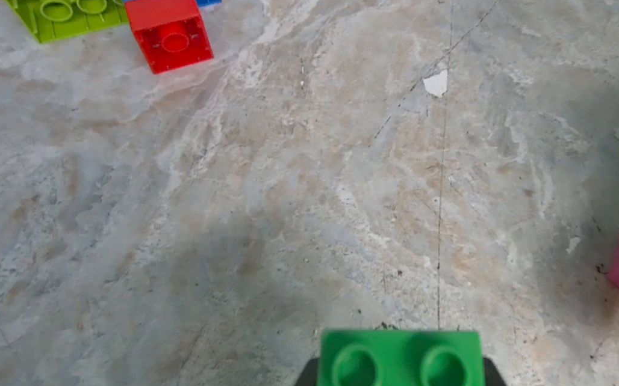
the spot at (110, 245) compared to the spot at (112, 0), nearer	The spot at (110, 245).
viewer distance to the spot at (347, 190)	8 inches.
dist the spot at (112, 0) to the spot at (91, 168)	4 inches.
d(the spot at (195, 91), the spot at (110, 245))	3 inches.
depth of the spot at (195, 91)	9 inches.
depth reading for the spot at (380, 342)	3 inches.
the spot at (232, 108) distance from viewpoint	9 inches.
